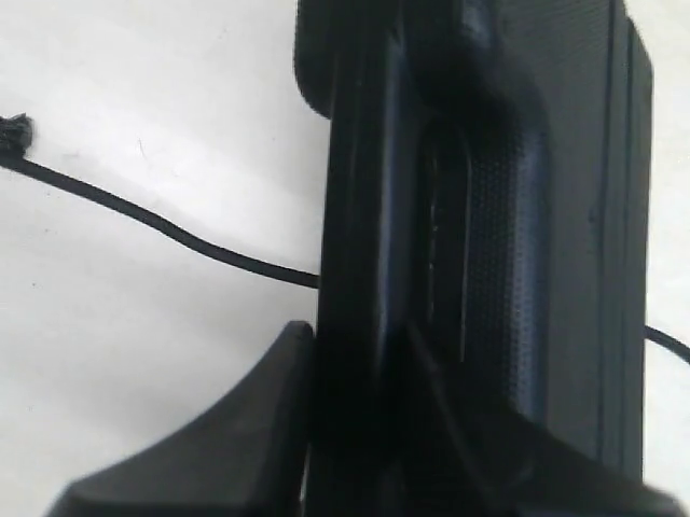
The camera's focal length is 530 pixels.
proximity winner pixel (240, 403) vs pixel (244, 298): pixel (240, 403)
closer one (pixel (666, 312), pixel (107, 459)): pixel (107, 459)
closer one (pixel (601, 475), pixel (198, 184)): pixel (601, 475)
